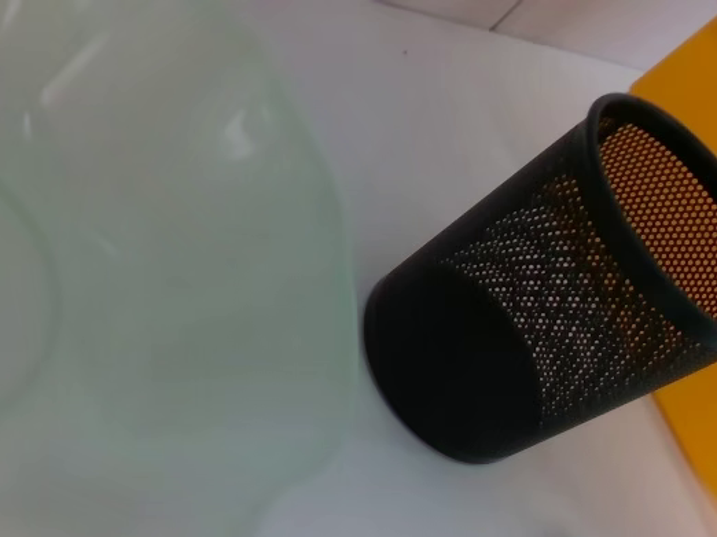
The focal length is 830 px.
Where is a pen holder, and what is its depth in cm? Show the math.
Location: (559, 290)
Edge pixels: (484, 199), (646, 394)
Span in the image = √((646 - 484)² + (394 - 199)²) = 254 px
Real span ≈ 7.6 cm
Distance = focal length · real span / span in the image = 830 · 7.6 / 254 = 24.8 cm
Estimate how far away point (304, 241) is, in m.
0.285
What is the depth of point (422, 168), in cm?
35.6
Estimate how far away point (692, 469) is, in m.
0.368
